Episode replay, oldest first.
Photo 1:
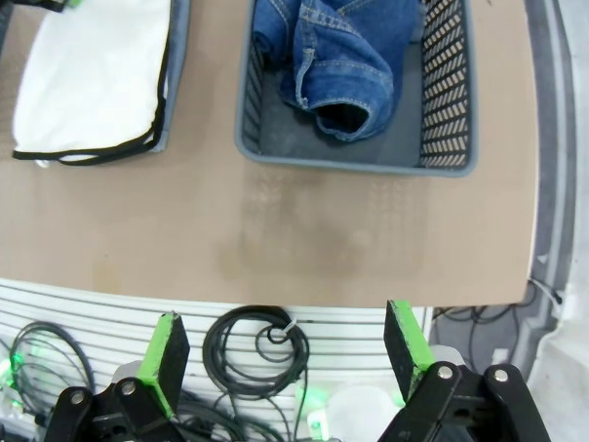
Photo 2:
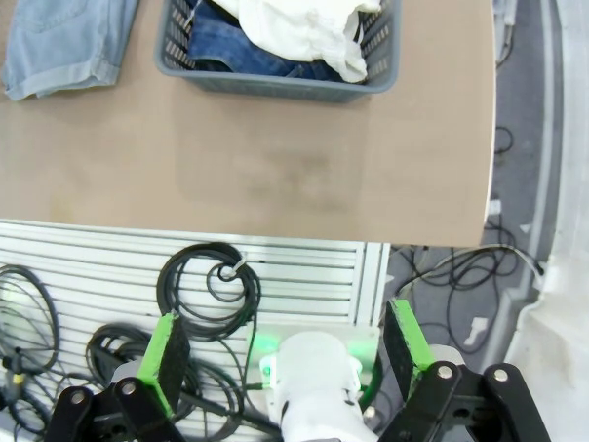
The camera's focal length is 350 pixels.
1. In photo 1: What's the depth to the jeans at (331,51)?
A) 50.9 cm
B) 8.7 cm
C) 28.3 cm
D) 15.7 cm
C
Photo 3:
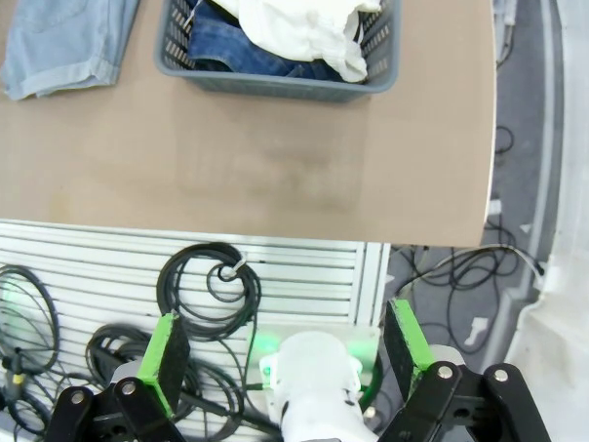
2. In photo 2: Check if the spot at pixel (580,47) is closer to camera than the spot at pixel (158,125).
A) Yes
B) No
B
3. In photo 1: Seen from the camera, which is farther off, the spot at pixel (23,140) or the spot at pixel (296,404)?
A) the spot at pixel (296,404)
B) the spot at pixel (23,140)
A
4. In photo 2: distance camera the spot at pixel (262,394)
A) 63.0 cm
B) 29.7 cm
A
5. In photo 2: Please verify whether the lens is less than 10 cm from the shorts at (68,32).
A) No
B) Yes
A
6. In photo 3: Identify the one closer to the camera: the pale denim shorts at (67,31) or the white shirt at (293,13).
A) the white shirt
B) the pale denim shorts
A
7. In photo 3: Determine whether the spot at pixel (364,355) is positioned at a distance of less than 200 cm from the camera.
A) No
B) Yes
B
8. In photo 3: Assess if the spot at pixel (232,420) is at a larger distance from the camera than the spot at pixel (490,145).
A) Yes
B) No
A
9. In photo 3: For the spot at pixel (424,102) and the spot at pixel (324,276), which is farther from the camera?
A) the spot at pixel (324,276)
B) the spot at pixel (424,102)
A
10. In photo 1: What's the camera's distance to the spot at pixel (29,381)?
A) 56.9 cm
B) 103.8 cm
A
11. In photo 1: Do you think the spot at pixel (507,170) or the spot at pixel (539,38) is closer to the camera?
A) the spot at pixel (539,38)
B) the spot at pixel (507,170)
B
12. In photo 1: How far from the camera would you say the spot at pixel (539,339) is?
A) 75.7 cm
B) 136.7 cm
B
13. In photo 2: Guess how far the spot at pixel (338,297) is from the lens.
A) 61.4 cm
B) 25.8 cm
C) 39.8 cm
A
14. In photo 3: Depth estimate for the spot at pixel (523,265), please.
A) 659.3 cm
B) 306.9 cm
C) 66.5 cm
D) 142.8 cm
D
